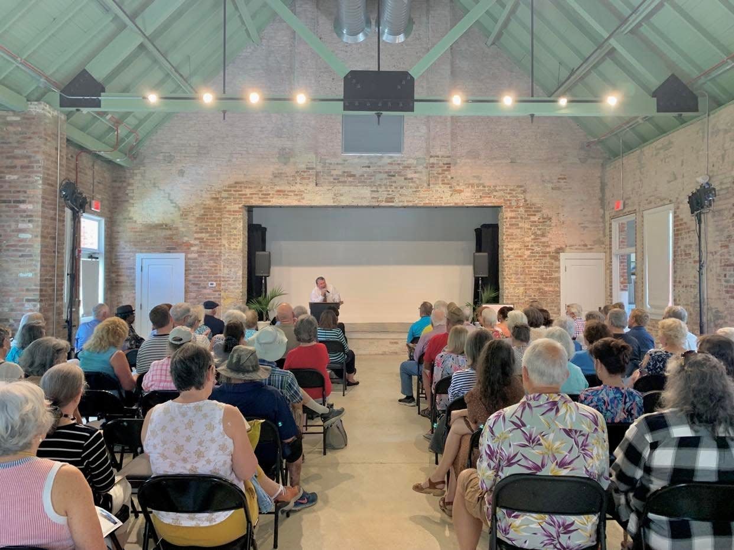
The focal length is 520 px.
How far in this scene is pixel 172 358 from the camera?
7.75 feet

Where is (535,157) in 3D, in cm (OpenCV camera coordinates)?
(334, -233, 1037)

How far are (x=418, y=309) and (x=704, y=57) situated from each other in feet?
24.6

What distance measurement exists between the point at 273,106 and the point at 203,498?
20.4ft

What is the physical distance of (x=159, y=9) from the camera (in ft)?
24.3

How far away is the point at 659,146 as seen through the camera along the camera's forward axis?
8.58 meters

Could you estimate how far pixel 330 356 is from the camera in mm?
6543

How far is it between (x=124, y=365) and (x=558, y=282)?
27.6 feet

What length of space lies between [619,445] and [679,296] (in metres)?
6.98

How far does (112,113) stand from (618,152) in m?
9.12

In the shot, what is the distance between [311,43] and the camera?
7.60 metres

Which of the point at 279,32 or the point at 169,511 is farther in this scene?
the point at 279,32

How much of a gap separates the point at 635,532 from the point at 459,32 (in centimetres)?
759

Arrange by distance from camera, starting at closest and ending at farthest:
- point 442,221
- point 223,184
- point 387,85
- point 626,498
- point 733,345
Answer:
1. point 626,498
2. point 733,345
3. point 387,85
4. point 223,184
5. point 442,221

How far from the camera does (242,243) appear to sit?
10.4 m

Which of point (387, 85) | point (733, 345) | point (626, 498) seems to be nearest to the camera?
point (626, 498)

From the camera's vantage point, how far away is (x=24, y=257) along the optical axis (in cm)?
723

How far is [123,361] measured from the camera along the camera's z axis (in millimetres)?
4195

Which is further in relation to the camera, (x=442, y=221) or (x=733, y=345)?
(x=442, y=221)

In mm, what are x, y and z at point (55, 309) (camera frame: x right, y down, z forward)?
(-4528, 507, 7625)

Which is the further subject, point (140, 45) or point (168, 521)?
point (140, 45)

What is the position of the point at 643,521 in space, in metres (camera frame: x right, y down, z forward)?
(1.07, 0.95, 2.02)

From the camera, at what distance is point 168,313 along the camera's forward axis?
4.80 m
